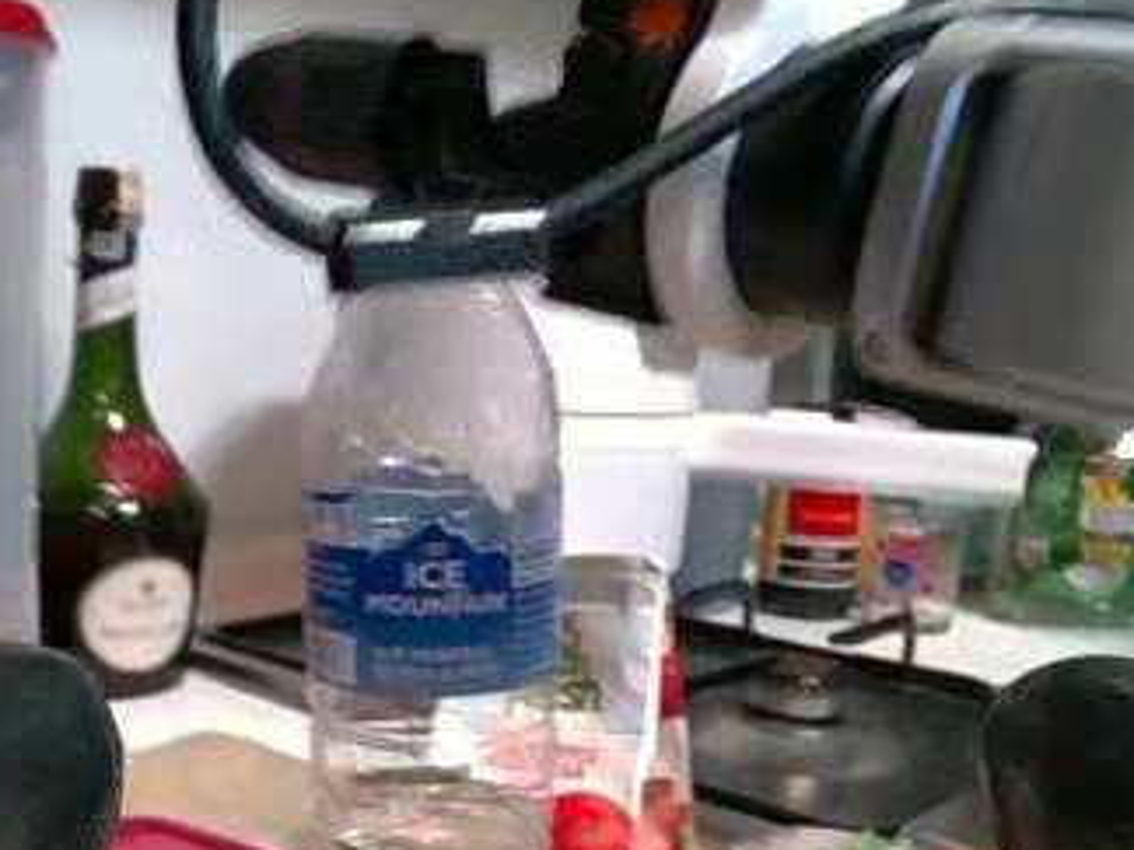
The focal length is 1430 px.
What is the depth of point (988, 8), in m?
0.216
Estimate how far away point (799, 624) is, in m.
0.790
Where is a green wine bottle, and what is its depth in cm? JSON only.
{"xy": [117, 470], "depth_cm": 62.2}
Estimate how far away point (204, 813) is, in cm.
50.3
